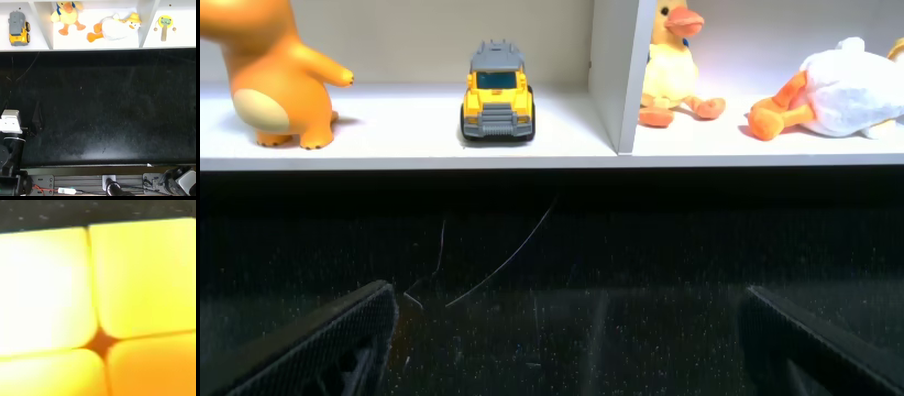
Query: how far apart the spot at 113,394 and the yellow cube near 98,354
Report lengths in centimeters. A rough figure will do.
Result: 1 cm
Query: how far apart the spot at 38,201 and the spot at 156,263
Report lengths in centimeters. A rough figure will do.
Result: 6 cm
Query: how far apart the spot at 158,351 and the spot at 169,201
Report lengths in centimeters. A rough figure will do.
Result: 7 cm
